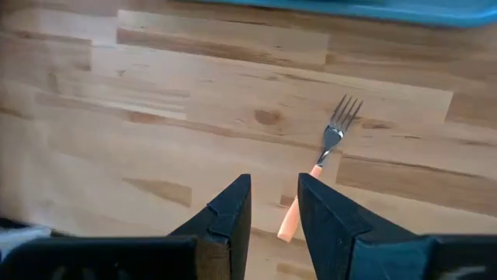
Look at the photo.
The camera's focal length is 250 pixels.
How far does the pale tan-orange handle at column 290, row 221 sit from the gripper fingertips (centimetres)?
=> Around 24.0cm to the pale tan-orange handle at column 290, row 221.
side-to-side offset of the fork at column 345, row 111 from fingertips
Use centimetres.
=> Roughly 10.0cm right for the fork at column 345, row 111.
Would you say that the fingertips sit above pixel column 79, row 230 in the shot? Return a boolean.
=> True.
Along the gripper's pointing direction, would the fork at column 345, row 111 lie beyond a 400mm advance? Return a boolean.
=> false
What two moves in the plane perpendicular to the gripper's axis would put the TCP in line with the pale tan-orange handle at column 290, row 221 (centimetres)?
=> It's 3.8cm right and 15.8cm down in the gripper's frame.
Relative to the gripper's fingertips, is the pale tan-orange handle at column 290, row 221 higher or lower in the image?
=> In the image, the pale tan-orange handle at column 290, row 221 appears lower than the gripper's fingertips.
